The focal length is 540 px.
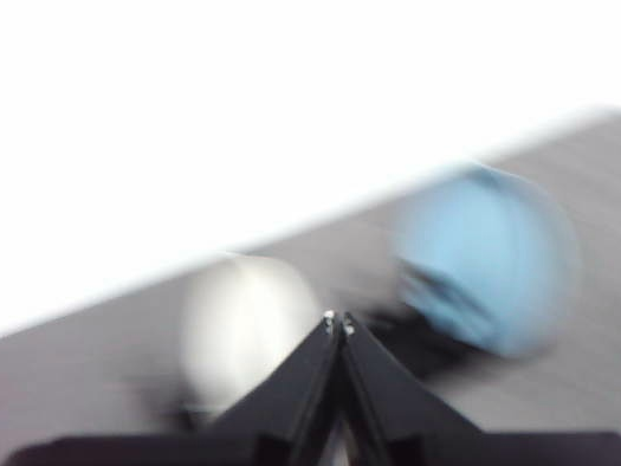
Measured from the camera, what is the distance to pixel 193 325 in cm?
73.8

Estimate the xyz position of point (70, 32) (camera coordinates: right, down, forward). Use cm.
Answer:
(-28.6, -24.0, 65.7)

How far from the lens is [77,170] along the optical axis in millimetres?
729

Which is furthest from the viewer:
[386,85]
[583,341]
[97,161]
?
[386,85]

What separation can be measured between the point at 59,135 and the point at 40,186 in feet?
0.24

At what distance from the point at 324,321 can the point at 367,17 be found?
2.478ft

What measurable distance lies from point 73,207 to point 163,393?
286 millimetres

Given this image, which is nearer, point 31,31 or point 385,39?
point 31,31

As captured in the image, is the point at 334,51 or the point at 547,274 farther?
the point at 334,51

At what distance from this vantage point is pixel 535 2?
88.7 centimetres

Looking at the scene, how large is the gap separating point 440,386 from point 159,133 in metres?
0.49

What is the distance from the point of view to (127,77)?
703mm

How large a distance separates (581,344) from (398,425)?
59.8cm

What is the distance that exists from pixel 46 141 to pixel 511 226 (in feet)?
1.89

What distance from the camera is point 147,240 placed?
0.81 meters

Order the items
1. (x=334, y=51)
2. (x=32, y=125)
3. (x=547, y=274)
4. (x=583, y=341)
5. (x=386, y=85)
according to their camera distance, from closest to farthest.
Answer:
1. (x=547, y=274)
2. (x=583, y=341)
3. (x=32, y=125)
4. (x=334, y=51)
5. (x=386, y=85)

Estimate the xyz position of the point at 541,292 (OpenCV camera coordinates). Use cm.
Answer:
(22.9, 5.9, 52.6)

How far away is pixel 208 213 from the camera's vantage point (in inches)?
32.79

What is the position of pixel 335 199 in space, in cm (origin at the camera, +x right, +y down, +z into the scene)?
(4.3, -5.8, 92.1)

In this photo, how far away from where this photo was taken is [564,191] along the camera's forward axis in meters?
0.84

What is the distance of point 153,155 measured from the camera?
29.84 inches

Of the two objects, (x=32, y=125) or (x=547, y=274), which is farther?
(x=32, y=125)

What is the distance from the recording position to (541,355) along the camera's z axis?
59.1 centimetres
